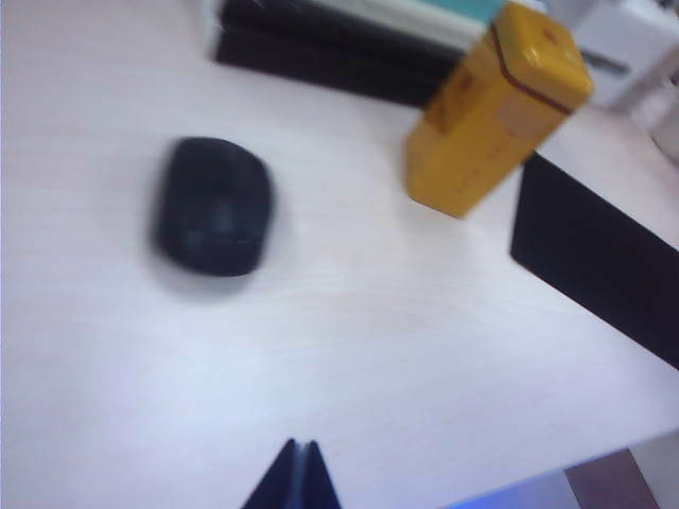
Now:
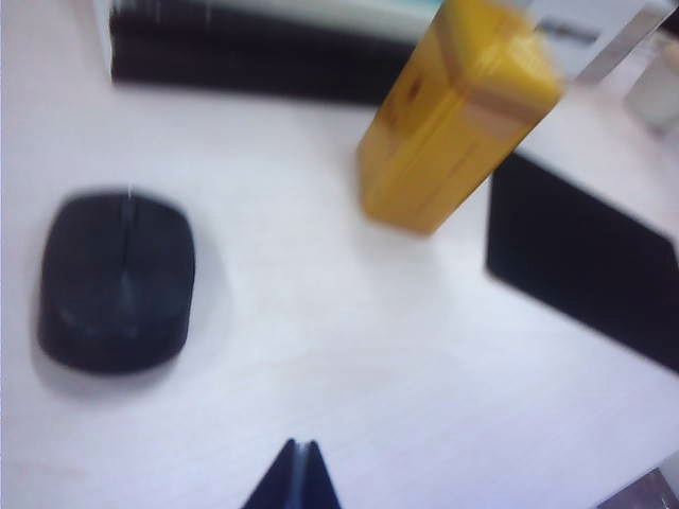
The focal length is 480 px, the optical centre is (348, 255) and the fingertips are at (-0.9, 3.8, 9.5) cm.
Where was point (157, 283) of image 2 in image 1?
[247, 210]
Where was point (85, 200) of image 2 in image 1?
[198, 140]
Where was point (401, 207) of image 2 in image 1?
[441, 188]
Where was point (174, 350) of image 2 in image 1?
[251, 268]
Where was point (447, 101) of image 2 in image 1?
[492, 95]
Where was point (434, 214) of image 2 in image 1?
[469, 197]
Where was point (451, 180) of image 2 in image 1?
[488, 165]
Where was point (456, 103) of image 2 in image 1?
[500, 97]
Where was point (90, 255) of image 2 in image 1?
[202, 179]
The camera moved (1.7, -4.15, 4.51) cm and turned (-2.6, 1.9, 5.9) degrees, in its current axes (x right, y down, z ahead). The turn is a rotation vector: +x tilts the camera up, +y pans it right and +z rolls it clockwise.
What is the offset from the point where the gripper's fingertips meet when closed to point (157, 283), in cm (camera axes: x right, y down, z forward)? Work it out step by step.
In image 1: (247, 210)
Lens distortion: small
Without the rotation = (247, 210) rotated by (2.6, -1.9, -5.9) degrees = (224, 199)
Shift in y = 199 − 283 = -84 px
Pixels from centre = 199 − 255 = -56 px
Depth = (focal length × move down − pixels from centre × move ahead) / shift = (480 × (-4.15) − (-56) × 4.51) / (-84) = (-1992 − (-252.56)) / (-84) = -1739.44 / (-84) = 20.7 cm
Right of the camera = (x − centre x) × depth / focal length = (157 − 348) × 20.7 / 480 = -8.2 cm
Down from the camera = (y − centre y) × depth / focal length = (283 − 255) × 20.7 / 480 = 1.2 cm
From the fingertips = (right, down, depth) − fingertips = (-8.2, 1.2, 20.7) − (-0.9, 3.8, 9.5) = (-7.3, -2.6, 11.2) cm
Between the fingers? no
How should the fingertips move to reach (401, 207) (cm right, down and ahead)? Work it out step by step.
In image 1: (441, 188)
Lens distortion: small
Without the rotation = (441, 188) rotated by (2.6, -1.9, -5.9) degrees = (417, 158)
Shift in y = 158 − 207 = -49 px
Pixels from centre = 158 − 255 = -97 px
Depth = (focal length × move down − pixels from centre × move ahead) / shift = (480 × (-4.15) − (-97) × 4.51) / (-49) = (-1992 − (-437.47)) / (-49) = -1554.53 / (-49) = 31.7 cm
Right of the camera = (x − centre x) × depth / focal length = (401 − 348) × 31.7 / 480 = 3.5 cm
Down from the camera = (y − centre y) × depth / focal length = (207 − 255) × 31.7 / 480 = -3.2 cm
From the fingertips = (right, down, depth) − fingertips = (3.5, -3.2, 31.7) − (-0.9, 3.8, 9.5) = (4.4, -7.0, 22.2) cm
Between the fingers? no
